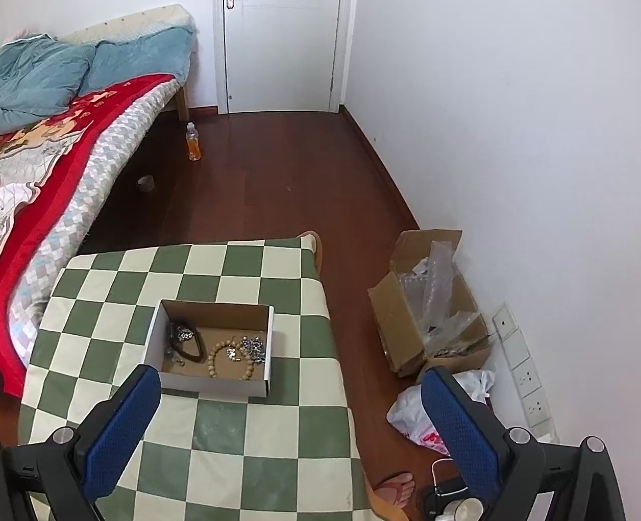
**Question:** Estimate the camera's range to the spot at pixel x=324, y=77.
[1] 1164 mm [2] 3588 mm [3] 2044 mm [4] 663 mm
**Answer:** 3

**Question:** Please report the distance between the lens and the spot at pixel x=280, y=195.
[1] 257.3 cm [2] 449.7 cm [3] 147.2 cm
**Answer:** 3

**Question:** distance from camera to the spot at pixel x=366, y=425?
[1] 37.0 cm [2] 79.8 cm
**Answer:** 2

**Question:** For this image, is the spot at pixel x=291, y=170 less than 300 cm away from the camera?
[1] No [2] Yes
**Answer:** 2

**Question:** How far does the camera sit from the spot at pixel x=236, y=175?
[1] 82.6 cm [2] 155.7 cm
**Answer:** 2

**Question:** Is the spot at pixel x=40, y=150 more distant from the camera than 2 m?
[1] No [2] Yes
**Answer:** 1

